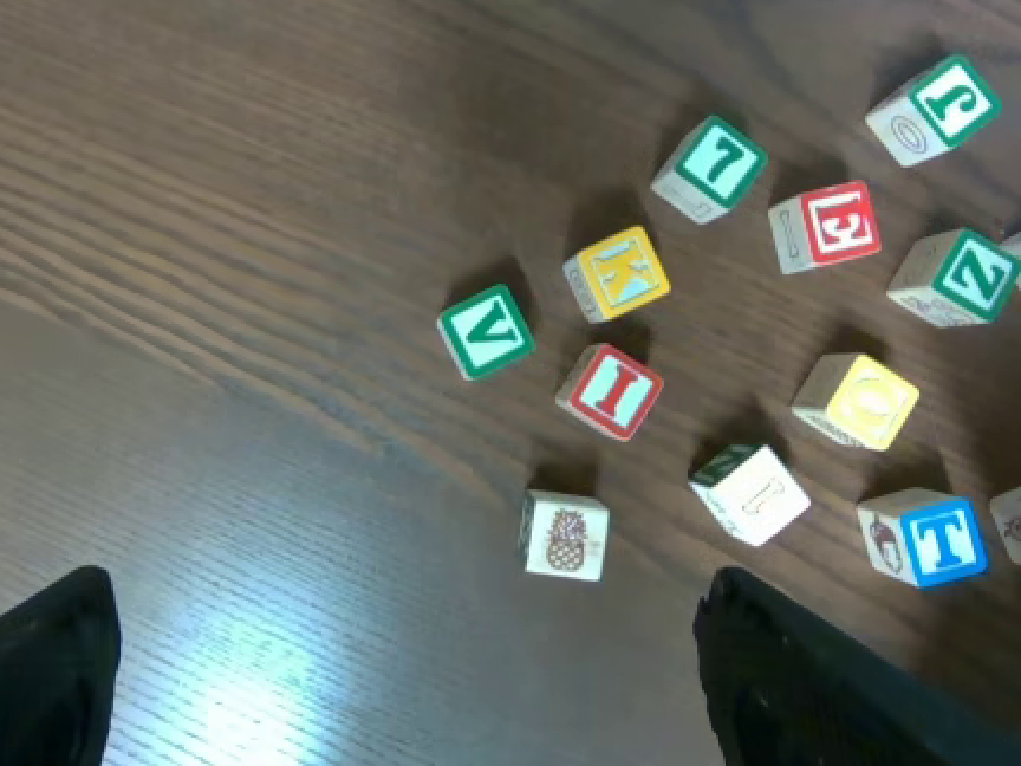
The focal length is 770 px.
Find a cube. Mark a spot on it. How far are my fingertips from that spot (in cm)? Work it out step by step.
Where the fingertips would meet: pixel (394, 613), depth ~ 9.5 cm
Cube: pixel (745, 485), depth ~ 30.9 cm
Forward = object depth - fingertip depth = 30.9 - 9.5 = 21.4 cm
Right of the fingertips ~ 14.0 cm
Down from the fingertips ~ 2.5 cm
Distance = sqrt(forward**2 + right**2 + down**2) = sqrt(21.4**2 + 14.0**2 + 2.5**2) = 25.7 cm
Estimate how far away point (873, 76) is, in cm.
34.7
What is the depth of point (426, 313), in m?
0.344
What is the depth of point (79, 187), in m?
0.347
